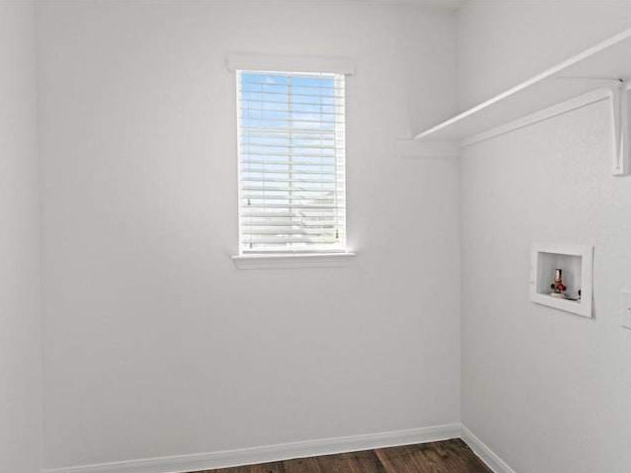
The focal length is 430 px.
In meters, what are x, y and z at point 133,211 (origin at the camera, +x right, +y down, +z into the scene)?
(-0.96, -0.13, 2.27)

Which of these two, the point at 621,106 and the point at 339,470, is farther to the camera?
the point at 339,470

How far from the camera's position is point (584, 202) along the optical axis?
5.48 feet

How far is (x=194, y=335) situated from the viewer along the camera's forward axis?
7.68ft

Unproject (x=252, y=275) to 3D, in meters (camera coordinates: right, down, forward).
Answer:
(-0.35, 0.21, 2.39)

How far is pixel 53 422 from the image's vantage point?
2.21 metres

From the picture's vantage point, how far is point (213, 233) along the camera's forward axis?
7.70 feet

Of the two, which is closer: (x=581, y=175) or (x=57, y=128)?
(x=581, y=175)

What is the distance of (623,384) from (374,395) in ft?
4.36

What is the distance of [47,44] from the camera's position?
217cm

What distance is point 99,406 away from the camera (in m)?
2.25

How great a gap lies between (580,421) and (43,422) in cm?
250

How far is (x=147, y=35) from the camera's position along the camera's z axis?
88.9 inches

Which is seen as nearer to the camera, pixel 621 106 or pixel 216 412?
pixel 621 106

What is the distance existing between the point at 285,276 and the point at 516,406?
1.34 meters

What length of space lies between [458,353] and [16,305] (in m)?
2.35

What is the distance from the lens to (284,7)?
238 cm

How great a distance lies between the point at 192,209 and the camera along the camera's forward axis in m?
2.32

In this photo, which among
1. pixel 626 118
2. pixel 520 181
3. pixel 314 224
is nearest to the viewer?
pixel 626 118

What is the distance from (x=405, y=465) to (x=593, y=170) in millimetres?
1746

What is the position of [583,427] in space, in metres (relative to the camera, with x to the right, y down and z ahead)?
(1.05, 0.75, 1.69)

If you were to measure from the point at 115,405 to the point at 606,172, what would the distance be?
8.16 ft

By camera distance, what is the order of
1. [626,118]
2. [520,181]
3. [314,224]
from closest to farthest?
[626,118]
[520,181]
[314,224]
